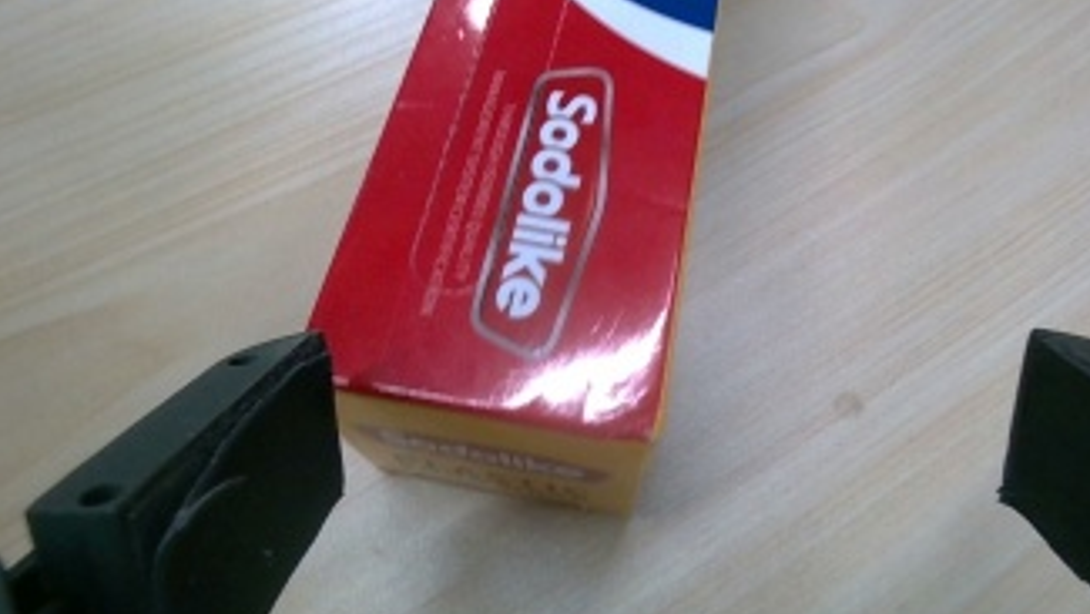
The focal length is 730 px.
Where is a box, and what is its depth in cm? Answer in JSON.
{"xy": [494, 313], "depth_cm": 10.9}
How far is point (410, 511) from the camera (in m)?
0.143
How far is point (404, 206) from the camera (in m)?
0.116
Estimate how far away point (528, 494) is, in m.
0.141
